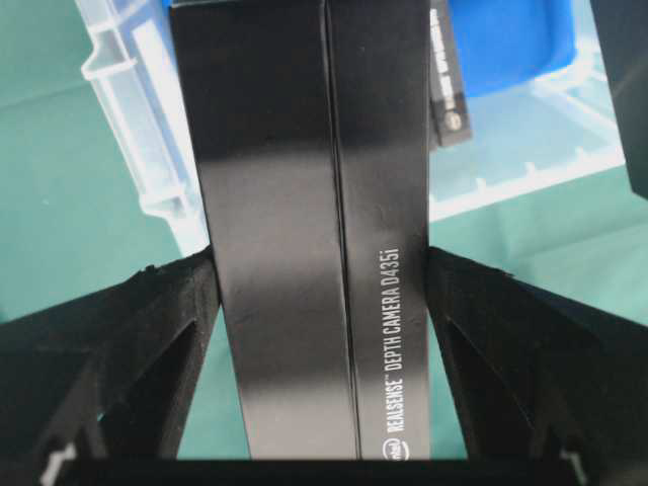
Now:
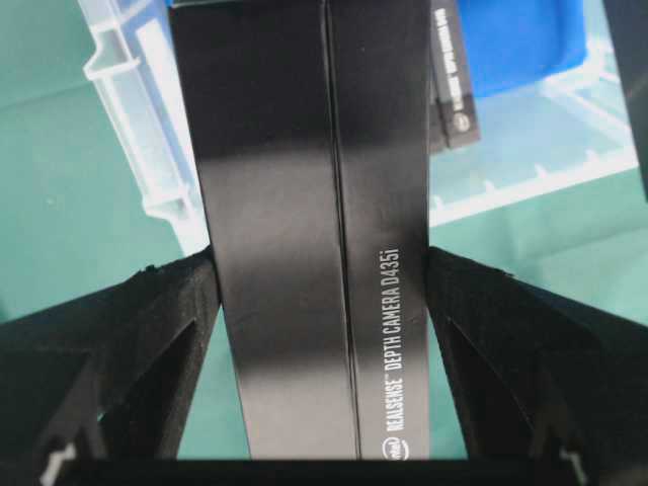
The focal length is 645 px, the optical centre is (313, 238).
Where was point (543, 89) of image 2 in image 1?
[534, 89]
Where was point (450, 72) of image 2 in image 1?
[441, 71]
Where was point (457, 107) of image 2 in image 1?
[448, 106]
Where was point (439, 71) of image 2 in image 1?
[432, 70]
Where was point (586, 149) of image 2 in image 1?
[576, 147]
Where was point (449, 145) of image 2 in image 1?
[441, 143]
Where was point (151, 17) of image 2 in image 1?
[147, 17]
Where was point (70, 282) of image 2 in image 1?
[68, 282]
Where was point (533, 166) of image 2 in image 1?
[523, 164]
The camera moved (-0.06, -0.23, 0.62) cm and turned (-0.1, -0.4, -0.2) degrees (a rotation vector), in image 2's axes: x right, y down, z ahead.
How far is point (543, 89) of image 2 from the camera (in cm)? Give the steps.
Match in image 1: (534, 89)
Lens distortion: small
Corrected for the turn = (534, 89) rotated by (0.1, 0.4, 0.2) degrees = (540, 88)
Shift in x = 540 − 543 = -3 px, too small to triangulate
Depth ≈ 47.5 cm
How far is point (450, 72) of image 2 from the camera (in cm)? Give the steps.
Match in image 1: (441, 71)
Lens distortion: small
Corrected for the turn = (441, 71) rotated by (0.1, 0.4, 0.2) degrees = (446, 70)
Shift in x = 446 − 450 = -4 px, too small to triangulate
Depth ≈ 37.4 cm
